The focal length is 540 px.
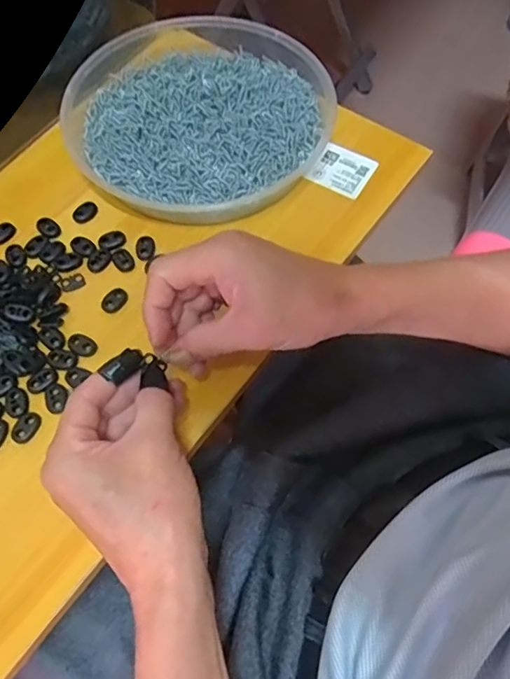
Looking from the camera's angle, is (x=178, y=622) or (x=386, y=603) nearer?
(x=178, y=622)

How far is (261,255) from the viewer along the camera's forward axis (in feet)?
1.03

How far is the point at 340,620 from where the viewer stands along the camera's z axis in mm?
298

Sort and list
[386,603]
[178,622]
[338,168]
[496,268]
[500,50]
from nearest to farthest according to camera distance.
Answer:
[178,622] < [386,603] < [496,268] < [338,168] < [500,50]

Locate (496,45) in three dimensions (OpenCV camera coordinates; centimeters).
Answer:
(61.2, -74.5, 137.3)

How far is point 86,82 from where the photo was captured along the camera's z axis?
47.8 centimetres

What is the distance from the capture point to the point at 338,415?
372 mm

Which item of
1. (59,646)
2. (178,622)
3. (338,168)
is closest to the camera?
(178,622)

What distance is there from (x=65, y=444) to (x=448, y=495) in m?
0.21

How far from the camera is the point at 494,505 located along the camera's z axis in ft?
0.96

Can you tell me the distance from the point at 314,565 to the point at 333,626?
4.8cm

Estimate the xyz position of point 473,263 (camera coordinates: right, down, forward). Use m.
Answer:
(0.135, -0.047, 0.335)

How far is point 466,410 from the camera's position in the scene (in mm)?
398

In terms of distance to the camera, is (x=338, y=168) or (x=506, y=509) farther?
(x=338, y=168)

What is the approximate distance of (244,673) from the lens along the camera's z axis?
319 mm

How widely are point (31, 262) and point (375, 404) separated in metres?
0.29

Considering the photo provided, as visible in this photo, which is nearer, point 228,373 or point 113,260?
point 228,373

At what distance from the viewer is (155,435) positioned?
29.6 centimetres

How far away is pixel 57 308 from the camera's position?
410mm

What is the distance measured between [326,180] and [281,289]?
201 millimetres

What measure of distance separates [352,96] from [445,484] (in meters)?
1.14

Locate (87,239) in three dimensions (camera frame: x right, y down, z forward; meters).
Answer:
(-0.134, -0.080, 0.434)

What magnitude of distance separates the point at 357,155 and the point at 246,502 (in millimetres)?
313
